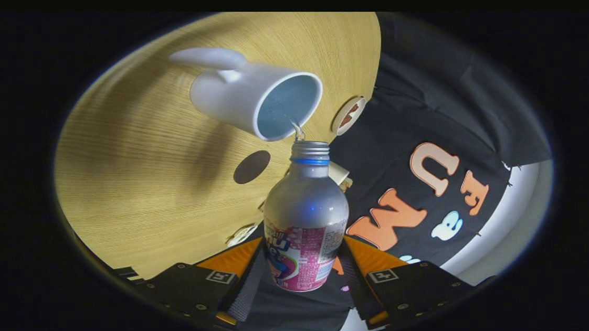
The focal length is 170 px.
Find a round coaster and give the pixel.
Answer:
[348, 115]

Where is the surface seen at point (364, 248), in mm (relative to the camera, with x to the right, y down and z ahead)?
(55, 74, 109)

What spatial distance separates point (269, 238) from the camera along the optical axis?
0.119 meters

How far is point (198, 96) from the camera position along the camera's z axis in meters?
0.120

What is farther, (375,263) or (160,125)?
(160,125)

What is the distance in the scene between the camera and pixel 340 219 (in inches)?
4.31

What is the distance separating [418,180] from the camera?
24.58 inches

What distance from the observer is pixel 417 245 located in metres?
0.597

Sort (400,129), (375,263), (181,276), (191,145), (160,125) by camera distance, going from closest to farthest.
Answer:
(181,276), (375,263), (160,125), (191,145), (400,129)

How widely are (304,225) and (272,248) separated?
0.140 ft

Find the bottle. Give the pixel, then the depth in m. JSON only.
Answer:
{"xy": [305, 220], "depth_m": 0.102}

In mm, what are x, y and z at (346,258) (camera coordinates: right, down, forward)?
(40, 81, 105)

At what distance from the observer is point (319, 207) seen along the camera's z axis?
0.343ft

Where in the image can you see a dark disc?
(251,166)

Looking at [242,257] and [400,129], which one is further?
[400,129]

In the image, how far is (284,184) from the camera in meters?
0.118

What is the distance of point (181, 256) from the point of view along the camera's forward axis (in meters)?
0.262

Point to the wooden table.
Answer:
[136,183]

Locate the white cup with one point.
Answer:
(253, 96)

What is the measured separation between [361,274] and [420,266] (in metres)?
0.038

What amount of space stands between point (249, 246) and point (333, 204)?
0.259ft

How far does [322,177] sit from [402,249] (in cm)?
85.5
